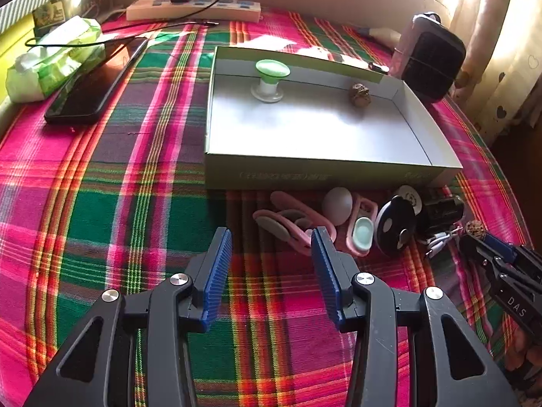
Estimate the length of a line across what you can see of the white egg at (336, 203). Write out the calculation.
Actual span ≈ 2.1 cm
Edges: (326, 193), (349, 216)
Span in the image = √((349 − 326)² + (216 − 193)²) = 33 px
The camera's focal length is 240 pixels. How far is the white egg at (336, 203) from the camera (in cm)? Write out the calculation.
Distance = focal length × actual span / span in the image = 240 × 2.1 / 33 = 15.3 cm
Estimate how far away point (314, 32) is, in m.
0.402
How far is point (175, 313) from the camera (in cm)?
5.9
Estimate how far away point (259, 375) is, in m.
0.094
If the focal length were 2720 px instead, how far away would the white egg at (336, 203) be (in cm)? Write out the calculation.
Distance = focal length × actual span / span in the image = 2720 × 2.1 / 33 = 173.1 cm
